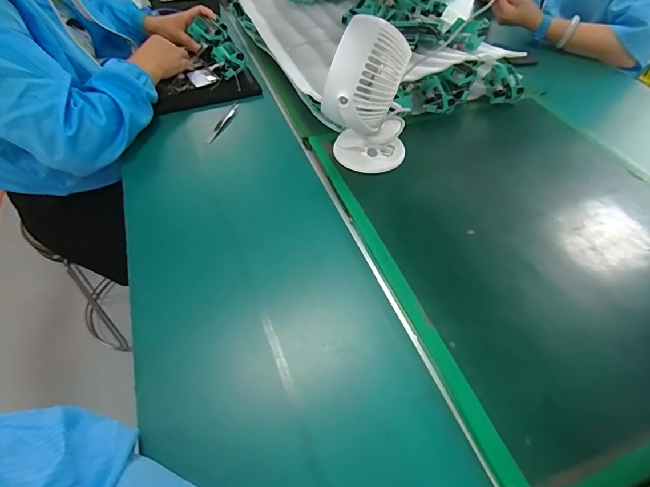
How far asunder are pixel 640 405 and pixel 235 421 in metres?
0.403

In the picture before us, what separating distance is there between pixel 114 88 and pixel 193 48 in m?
0.257

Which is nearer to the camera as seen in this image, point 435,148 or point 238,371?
point 238,371

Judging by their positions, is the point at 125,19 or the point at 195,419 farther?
the point at 125,19

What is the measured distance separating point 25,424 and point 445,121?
2.462ft

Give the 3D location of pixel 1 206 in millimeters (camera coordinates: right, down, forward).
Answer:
(-1130, -129, 1321)

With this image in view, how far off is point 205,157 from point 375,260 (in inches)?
13.16

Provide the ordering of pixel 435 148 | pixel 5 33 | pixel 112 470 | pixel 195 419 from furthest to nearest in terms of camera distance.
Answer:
pixel 435 148
pixel 5 33
pixel 195 419
pixel 112 470

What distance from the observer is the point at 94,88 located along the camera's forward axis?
58.8cm

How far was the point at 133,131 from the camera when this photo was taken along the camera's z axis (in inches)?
24.55

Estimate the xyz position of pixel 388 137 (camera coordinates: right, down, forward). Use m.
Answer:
(0.096, -0.161, 0.570)

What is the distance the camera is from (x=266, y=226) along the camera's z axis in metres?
0.533

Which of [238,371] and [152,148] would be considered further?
[152,148]

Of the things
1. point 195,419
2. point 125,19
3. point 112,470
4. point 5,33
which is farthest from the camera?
point 125,19

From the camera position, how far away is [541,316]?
1.445ft

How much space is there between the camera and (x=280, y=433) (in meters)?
0.396

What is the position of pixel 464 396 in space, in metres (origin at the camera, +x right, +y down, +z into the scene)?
(0.143, 0.156, 0.386)

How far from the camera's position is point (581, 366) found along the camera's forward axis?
1.303 feet

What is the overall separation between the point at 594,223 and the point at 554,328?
0.693 ft

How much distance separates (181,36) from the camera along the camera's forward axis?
75.2cm

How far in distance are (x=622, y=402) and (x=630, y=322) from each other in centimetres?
11.7

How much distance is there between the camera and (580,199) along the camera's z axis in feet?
1.926

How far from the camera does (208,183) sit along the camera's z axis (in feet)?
1.886
